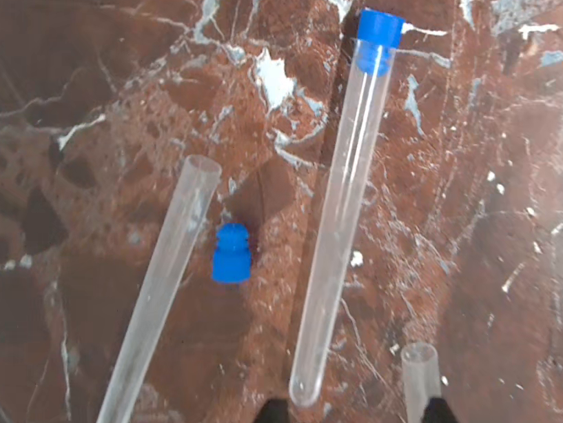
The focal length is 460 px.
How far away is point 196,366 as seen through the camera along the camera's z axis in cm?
23.9

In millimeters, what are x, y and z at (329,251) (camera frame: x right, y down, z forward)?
(21, 15, 193)

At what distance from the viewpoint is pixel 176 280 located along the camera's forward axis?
21.7cm

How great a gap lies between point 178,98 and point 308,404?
0.136 metres

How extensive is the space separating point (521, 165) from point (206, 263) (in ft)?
0.462

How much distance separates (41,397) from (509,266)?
0.786ft

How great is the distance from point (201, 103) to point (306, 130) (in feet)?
0.150

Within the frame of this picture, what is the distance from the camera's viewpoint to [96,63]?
206mm

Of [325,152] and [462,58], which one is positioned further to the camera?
[325,152]

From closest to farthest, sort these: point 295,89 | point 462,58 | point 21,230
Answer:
point 462,58, point 295,89, point 21,230

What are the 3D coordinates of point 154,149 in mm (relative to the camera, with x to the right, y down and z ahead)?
(-53, -26, 210)

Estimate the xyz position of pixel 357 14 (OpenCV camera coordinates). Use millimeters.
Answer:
(29, -71, 169)

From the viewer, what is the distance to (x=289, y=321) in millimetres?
217

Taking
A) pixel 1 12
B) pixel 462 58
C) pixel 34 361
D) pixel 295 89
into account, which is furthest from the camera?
pixel 34 361

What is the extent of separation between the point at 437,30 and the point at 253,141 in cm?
8.5

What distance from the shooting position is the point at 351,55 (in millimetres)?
174

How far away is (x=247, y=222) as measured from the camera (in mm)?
208

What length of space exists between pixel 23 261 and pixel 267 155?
133 mm

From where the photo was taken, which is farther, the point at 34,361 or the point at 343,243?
the point at 34,361

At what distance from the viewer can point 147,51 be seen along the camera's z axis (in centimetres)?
19.8

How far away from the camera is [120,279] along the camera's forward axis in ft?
0.774

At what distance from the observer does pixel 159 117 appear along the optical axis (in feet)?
0.674

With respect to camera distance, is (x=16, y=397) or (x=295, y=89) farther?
(x=16, y=397)
